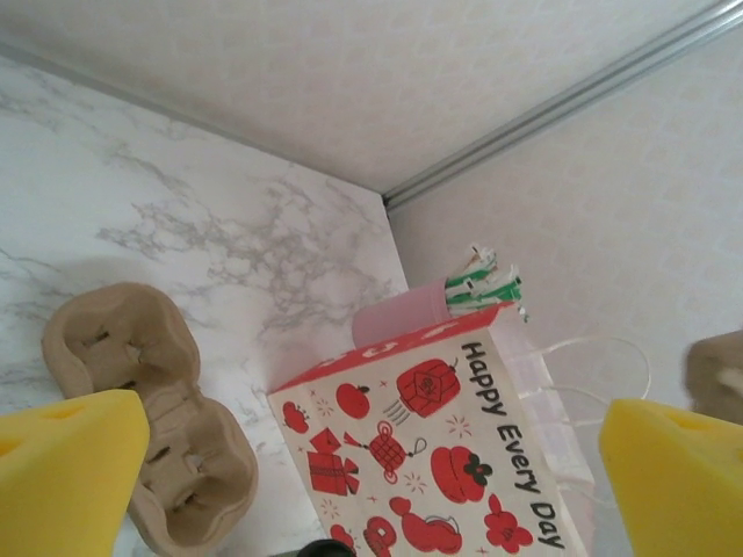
**Would moving the gripper 300 millimetres in its pointing direction leave it still before the brown moulded-pulp two-cup carrier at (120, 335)? Answer yes or no.**
No

**How far must the arm move sideways so the gripper is aligned with the brown moulded-pulp two-cup carrier (millimeters)? Leave out the unit. Positive means right.**
-217

**Which horizontal and vertical shift centers the end effector on the bag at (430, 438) (millimeters)? Leave out the unit. Count right and down as positive.**
50, 258

**Is the bag beyond where the jaws end up after a 150 millimetres advance along their pointing direction? Answer yes or no.**
Yes

